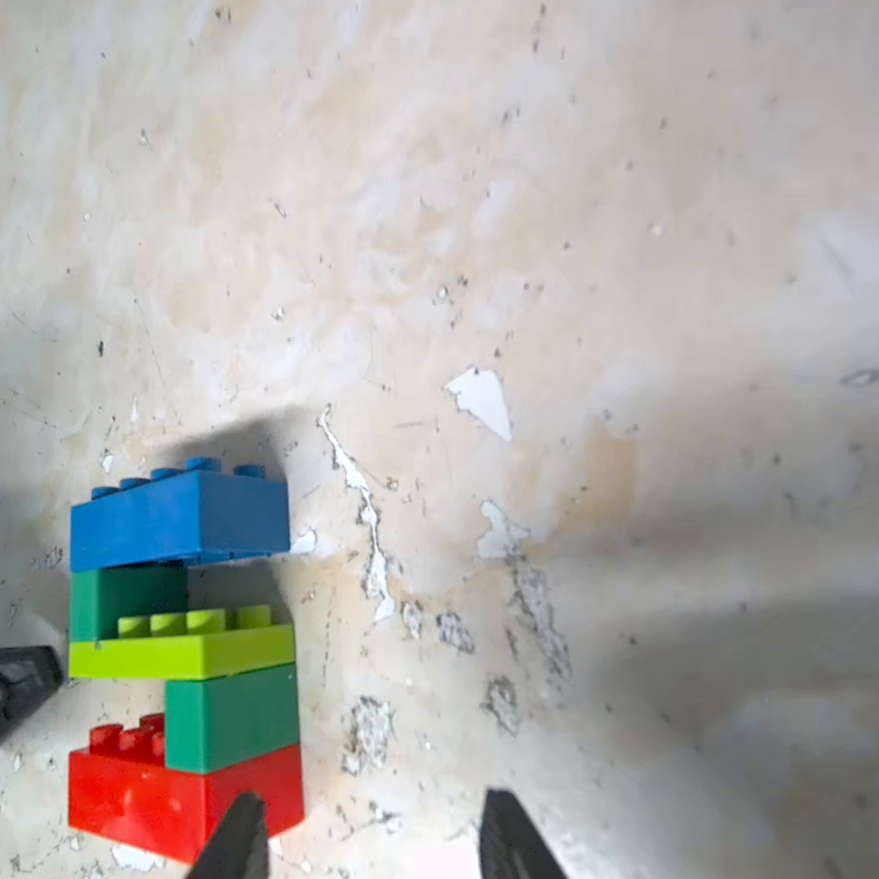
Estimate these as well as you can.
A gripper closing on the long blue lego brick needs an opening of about 2.1 centimeters.
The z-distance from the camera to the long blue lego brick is 14.6 centimeters.
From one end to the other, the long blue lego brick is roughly 6.4 centimeters.
